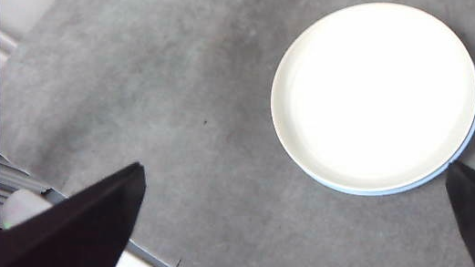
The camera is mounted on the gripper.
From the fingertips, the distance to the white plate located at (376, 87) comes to 32.4 centimetres.
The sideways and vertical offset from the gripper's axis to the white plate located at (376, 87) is 8.5 centimetres right and 9.6 centimetres down.
